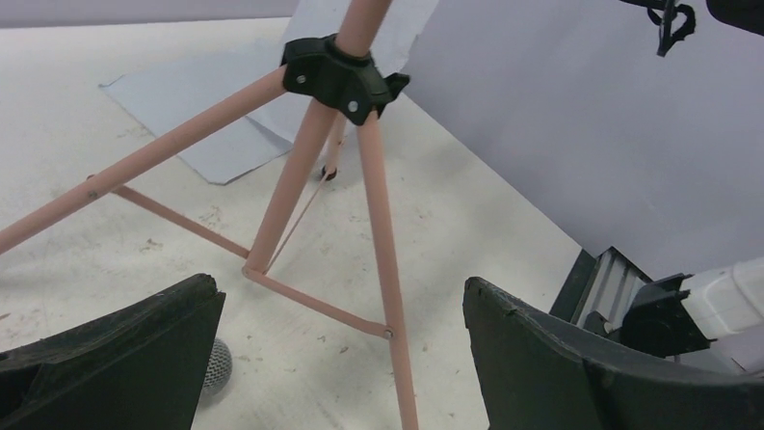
Can you tell me the distance from the gripper's fingers to the microphone? Use mm. No need to be exact. Tell me briefly.

About 201 mm straight-line.

Project the fingertip-to-pink leg tube @ x=266, y=89 vector onto the approach axis: how long is it? Use mm. No need to be exact. Tell me briefly.

120 mm more.

For alignment with the pink leg tube @ x=266, y=89, what lateral step should the arm take? Use mm. No need to be exact. Tell me briefly.

Roughly 43 mm left for the pink leg tube @ x=266, y=89.

